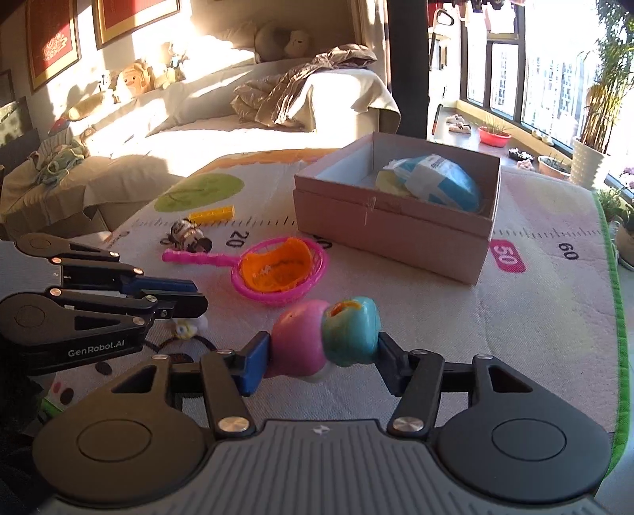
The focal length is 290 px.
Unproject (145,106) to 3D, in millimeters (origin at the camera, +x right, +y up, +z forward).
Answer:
(-1067, 974, 1364)

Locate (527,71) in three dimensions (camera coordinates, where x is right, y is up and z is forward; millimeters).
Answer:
(2113, 2004, 1968)

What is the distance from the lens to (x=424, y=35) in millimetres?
1099

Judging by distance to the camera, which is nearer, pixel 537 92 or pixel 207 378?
pixel 207 378

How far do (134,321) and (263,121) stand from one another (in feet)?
3.52

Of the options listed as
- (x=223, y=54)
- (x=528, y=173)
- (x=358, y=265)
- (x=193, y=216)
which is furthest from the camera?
(x=223, y=54)

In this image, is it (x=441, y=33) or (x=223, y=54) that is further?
(x=441, y=33)

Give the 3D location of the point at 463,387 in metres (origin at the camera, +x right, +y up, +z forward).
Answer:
(0.045, -0.039, 0.081)

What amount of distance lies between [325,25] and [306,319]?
5.847ft

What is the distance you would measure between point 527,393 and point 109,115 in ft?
7.12

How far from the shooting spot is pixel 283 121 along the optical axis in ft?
3.21

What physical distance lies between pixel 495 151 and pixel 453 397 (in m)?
2.73

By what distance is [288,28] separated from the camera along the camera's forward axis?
1.28m

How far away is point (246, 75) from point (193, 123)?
0.39 metres

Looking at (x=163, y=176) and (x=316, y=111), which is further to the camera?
(x=163, y=176)

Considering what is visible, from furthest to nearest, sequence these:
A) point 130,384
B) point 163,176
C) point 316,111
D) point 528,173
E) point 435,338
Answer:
point 163,176 → point 316,111 → point 528,173 → point 435,338 → point 130,384

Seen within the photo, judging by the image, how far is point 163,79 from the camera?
4.320 ft

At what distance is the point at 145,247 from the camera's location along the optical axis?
1.093ft

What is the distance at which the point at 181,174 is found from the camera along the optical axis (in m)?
1.04

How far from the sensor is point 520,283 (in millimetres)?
243

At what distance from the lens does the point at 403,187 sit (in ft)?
1.12

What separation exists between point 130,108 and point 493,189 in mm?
1950

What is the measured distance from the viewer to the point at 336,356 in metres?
0.12
